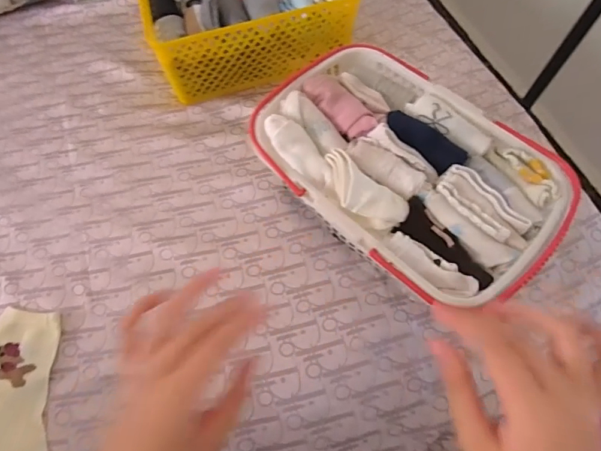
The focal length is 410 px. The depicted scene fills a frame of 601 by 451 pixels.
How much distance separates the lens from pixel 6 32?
0.607m

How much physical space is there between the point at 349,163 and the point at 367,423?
0.254m

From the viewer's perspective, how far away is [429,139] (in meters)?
0.392

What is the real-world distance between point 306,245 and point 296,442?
196 mm

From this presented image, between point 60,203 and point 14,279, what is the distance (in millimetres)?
101

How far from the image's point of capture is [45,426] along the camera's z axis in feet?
1.292

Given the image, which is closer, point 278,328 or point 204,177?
point 278,328

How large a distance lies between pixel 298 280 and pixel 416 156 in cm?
18.3

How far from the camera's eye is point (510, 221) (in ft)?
1.230

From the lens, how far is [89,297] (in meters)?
0.448

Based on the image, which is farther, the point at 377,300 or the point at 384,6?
the point at 384,6

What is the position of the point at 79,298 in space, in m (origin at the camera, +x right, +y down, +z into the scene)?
(-0.248, 0.081, 0.446)

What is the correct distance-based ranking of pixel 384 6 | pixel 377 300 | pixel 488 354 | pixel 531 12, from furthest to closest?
pixel 531 12 → pixel 384 6 → pixel 377 300 → pixel 488 354

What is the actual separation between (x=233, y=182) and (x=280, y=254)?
0.367ft

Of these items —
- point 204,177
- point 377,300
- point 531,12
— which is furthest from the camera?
point 531,12

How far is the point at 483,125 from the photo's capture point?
410 mm

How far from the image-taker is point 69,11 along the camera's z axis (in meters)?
0.619

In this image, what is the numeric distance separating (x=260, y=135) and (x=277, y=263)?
14.9 centimetres

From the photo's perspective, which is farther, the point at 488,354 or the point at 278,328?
the point at 278,328

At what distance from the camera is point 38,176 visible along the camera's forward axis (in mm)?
504

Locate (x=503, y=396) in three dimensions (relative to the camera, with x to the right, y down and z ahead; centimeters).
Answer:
(11.5, 9.7, 25.0)

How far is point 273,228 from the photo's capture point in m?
0.477

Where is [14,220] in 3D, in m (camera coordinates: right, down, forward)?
(-0.357, -0.006, 0.483)
